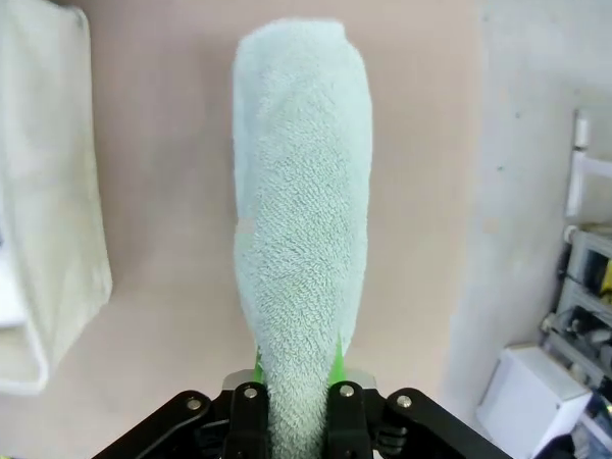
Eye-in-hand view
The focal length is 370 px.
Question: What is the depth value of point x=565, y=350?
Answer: ~148.3 centimeters

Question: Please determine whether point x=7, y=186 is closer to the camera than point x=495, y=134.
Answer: Yes

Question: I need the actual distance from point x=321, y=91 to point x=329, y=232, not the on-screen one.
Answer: ~6.6 centimeters

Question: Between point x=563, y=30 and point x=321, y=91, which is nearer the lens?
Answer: Point x=321, y=91

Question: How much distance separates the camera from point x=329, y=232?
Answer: ~12.9 centimeters

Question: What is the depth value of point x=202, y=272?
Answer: ~33.1 centimeters

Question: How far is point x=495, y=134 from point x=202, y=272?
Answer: ~135.2 centimeters

